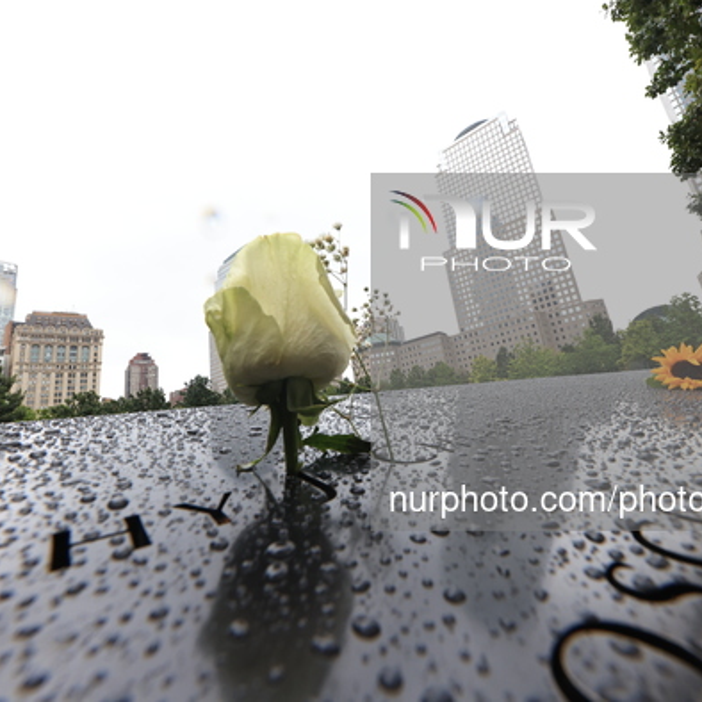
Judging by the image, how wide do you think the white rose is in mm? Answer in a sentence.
The real width of the white rose is roughly 60 mm.
